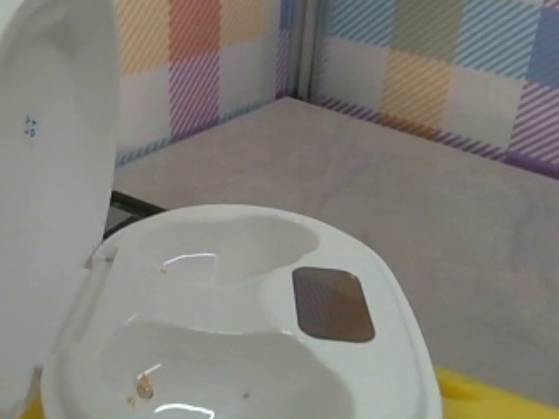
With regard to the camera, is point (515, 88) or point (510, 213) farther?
point (515, 88)

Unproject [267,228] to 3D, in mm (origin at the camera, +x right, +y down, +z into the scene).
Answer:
(-2, 3, 96)

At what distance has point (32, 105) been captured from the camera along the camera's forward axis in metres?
0.077

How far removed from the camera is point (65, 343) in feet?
0.222

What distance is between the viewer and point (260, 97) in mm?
898

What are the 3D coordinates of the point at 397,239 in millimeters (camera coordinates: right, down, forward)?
(102, 24, 587)

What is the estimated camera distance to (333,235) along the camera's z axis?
0.311ft

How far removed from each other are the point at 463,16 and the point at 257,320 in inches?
31.32

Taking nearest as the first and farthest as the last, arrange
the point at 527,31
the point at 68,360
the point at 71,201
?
1. the point at 68,360
2. the point at 71,201
3. the point at 527,31

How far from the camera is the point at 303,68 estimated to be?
0.923 metres

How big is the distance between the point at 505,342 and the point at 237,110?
490mm

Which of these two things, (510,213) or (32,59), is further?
(510,213)

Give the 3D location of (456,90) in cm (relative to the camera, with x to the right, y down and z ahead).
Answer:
(22.1, -15.0, 83.6)

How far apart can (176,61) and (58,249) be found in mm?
675

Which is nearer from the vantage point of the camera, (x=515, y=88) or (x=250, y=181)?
(x=250, y=181)

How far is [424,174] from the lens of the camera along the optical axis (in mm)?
710

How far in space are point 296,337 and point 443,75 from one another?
0.814m

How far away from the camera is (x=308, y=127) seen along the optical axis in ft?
2.610

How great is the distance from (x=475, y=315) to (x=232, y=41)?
18.10 inches

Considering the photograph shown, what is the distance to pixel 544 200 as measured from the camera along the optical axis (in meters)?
0.680

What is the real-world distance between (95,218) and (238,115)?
78.5 cm

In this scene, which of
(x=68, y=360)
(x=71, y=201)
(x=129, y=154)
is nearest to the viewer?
(x=68, y=360)

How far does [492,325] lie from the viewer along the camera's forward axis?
0.493m
